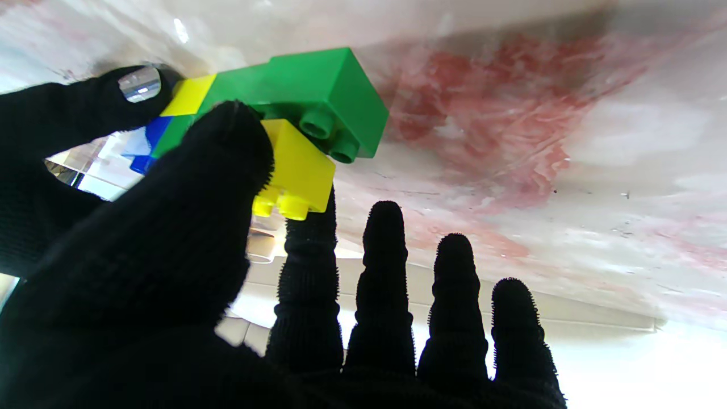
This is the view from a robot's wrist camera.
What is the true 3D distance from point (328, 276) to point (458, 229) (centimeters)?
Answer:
13.5 centimeters.
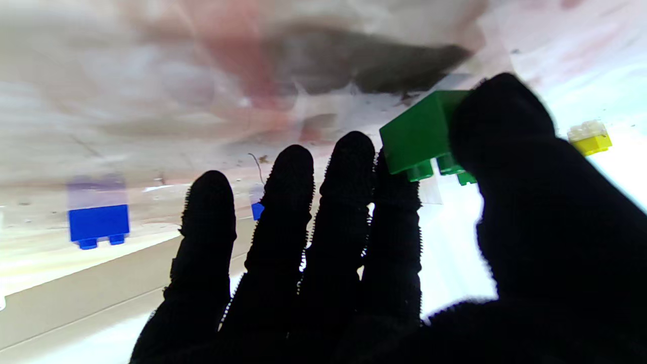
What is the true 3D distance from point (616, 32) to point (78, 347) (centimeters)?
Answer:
52.3 centimeters.
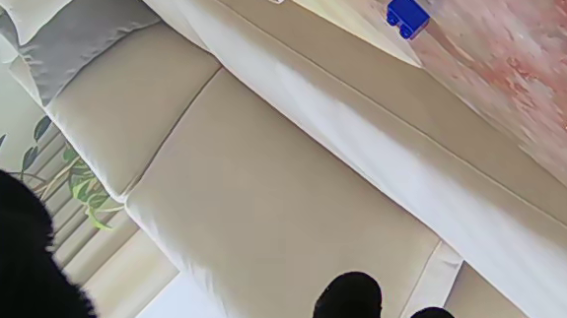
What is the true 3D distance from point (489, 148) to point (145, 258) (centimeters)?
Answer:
41.3 centimeters.
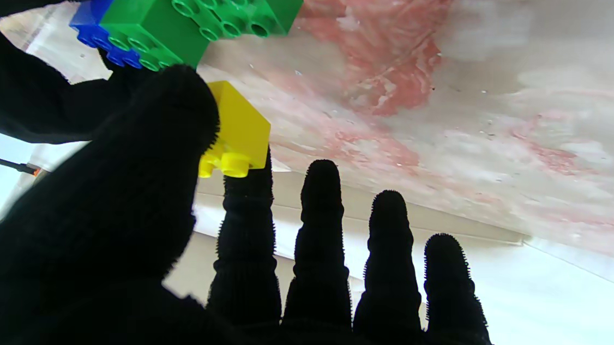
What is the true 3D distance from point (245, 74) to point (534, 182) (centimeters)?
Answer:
24.5 centimeters.
